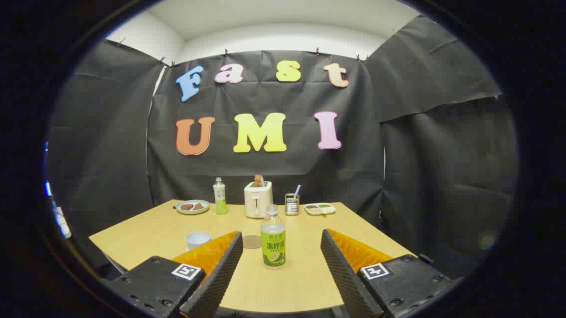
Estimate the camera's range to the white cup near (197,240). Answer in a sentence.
The estimated depth of the white cup near (197,240) from the camera is 330 mm.
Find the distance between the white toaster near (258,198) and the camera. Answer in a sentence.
The white toaster near (258,198) has a depth from the camera of 689 mm.
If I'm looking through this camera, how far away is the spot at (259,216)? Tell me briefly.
The depth of the spot at (259,216) is 686 mm.
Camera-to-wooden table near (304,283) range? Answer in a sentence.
In this image, the depth of the wooden table near (304,283) is roughly 249 mm.
